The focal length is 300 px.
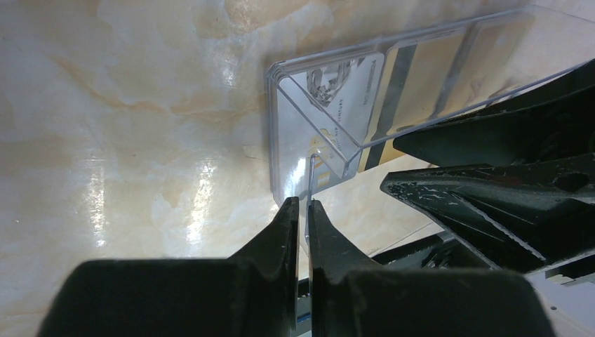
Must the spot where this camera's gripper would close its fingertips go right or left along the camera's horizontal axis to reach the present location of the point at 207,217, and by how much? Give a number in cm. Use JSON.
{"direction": "left", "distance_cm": 5.5}

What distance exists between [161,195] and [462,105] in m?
0.21

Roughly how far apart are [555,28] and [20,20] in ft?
1.06

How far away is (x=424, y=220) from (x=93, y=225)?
36.6 cm

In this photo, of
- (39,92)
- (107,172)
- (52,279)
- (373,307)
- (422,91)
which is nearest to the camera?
(373,307)

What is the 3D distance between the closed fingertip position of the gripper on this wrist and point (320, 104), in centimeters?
5.2

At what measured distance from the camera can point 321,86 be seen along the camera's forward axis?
0.15m

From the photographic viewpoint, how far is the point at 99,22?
0.298 ft

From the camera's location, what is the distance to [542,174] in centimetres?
11.6

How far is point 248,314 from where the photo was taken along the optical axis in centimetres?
3.3

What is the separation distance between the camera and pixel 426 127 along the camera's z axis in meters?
0.17

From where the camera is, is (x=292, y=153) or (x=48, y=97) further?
(x=292, y=153)

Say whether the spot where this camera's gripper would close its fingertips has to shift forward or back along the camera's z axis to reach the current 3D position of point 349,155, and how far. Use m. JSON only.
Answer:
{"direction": "forward", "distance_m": 0.040}

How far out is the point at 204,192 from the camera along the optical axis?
0.527 feet

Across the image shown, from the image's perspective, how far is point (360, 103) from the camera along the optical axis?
0.17m

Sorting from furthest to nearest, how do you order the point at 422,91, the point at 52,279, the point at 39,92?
1. the point at 422,91
2. the point at 52,279
3. the point at 39,92

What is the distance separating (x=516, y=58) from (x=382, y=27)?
0.508ft

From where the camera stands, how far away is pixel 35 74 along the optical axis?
91mm

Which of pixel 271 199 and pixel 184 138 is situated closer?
pixel 184 138

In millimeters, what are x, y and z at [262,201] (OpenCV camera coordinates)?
(-25, 20, 190)

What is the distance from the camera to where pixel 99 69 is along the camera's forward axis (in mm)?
99

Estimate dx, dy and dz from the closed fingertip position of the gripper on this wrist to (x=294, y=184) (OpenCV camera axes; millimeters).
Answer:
(-5, -9, 35)

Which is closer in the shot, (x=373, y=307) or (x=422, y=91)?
(x=373, y=307)

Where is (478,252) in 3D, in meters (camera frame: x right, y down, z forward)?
(0.090, 0.043, 0.153)

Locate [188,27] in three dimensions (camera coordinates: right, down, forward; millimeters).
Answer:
(-40, -49, 104)

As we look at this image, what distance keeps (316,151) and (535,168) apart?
0.10 meters
